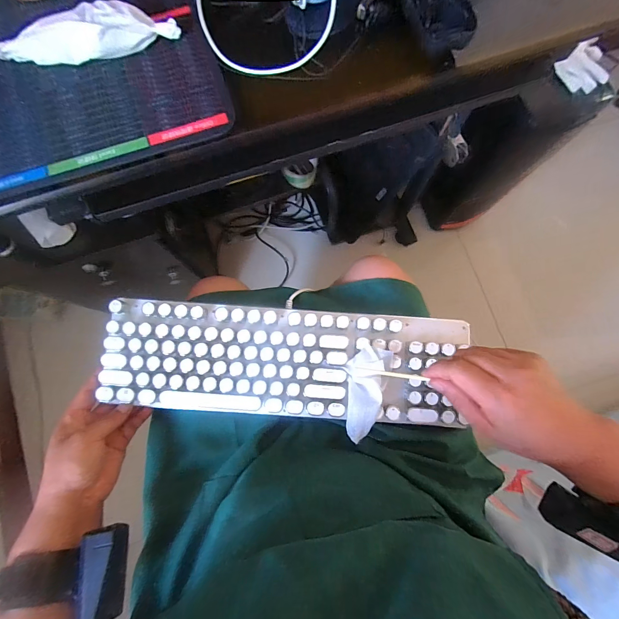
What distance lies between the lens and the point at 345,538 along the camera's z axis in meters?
0.220

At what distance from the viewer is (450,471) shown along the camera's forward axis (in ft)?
1.120

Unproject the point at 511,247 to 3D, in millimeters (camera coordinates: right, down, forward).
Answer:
(1232, -377, 1903)

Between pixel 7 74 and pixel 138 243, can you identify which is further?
pixel 138 243

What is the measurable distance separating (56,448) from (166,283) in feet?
1.401

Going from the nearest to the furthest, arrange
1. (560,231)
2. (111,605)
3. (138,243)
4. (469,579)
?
1. (469,579)
2. (111,605)
3. (138,243)
4. (560,231)

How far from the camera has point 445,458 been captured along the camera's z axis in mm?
345

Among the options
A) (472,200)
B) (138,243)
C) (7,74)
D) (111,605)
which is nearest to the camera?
(111,605)

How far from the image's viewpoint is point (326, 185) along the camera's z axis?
789 mm

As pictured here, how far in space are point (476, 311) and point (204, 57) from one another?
983 millimetres

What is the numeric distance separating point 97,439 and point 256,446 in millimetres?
160

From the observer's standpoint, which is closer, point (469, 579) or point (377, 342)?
point (469, 579)

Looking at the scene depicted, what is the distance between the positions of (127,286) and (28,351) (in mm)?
529

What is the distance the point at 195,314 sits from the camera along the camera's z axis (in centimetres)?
36.6

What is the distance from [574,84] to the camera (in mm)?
562

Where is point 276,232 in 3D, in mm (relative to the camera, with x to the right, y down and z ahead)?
(-105, -245, 1013)

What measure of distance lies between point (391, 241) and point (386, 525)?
2.895 ft

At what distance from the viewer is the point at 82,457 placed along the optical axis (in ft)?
0.984

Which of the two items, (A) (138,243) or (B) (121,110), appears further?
(A) (138,243)

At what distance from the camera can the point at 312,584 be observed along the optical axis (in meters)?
0.194

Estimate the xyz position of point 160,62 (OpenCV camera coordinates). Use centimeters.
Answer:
(-14.0, -23.2, 30.3)

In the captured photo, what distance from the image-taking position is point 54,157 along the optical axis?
0.287 m

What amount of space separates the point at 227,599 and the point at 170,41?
1.504 feet
